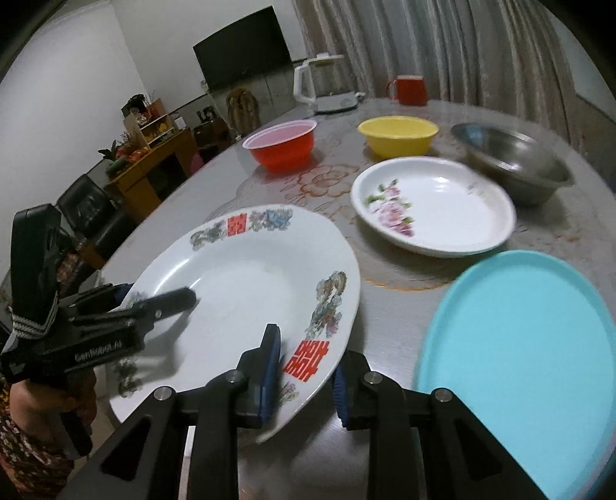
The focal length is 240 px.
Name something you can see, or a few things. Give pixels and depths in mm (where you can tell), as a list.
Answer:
- teal plate (520, 365)
- red mug (410, 90): 460 mm
- kettle (323, 89)
- steel bowl (516, 165)
- floral dish (435, 208): 195 mm
- red bowl (283, 148): 289 mm

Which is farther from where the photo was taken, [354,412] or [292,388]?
[292,388]

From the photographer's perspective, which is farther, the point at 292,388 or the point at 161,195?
the point at 161,195

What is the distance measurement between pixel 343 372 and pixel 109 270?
15.85 inches

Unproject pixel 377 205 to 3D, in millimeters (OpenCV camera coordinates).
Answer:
(70, -60, 212)

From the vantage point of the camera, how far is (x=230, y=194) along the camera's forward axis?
32.6 centimetres

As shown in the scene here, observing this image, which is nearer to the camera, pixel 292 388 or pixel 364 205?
pixel 292 388

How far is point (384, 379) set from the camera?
7.5 cm

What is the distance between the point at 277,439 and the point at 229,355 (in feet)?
0.21

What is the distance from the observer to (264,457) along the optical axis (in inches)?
4.10

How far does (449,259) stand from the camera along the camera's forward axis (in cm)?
16.2

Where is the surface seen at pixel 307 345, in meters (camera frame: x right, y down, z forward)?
(0.002, 0.037, 0.110)

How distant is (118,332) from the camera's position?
0.10m

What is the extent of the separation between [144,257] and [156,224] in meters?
0.09

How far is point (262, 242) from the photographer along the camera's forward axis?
18.7 centimetres

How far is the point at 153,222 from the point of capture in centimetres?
35.5

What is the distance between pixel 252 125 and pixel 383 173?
230.1cm

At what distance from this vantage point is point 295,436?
11.1 centimetres
